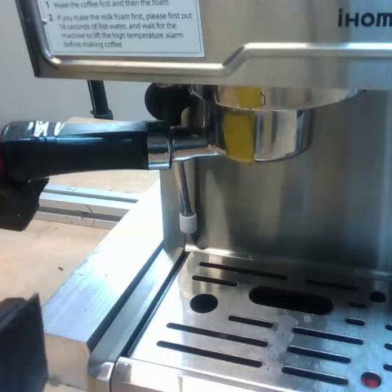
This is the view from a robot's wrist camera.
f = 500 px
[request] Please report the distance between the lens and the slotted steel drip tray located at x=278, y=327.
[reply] Looks like 308 mm.
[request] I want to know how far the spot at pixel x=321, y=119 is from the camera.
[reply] Somewhere near 307 mm.
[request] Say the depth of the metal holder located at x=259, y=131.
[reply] The camera is 244 mm from the metal holder located at x=259, y=131.
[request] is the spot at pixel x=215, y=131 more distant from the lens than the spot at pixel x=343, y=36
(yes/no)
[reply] yes
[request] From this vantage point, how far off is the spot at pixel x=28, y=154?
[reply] Approximately 251 mm.
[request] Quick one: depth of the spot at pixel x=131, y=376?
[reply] Close to 292 mm.
